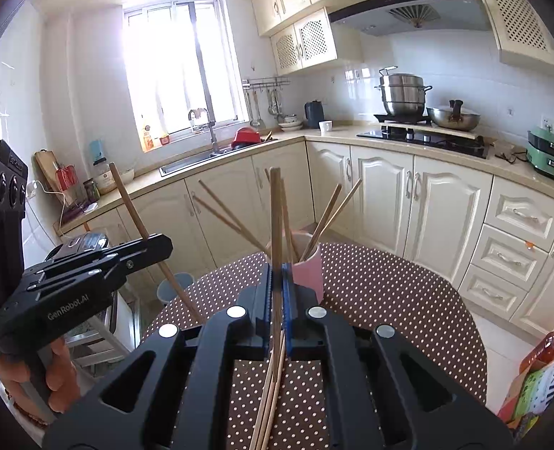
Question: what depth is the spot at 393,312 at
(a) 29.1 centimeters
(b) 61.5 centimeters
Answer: a

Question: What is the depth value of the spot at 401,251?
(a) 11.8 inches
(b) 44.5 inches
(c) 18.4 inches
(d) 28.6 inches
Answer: b

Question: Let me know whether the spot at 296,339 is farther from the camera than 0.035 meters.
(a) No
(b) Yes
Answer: b

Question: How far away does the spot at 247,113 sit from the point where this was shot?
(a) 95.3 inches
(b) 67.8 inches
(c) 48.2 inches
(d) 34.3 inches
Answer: b

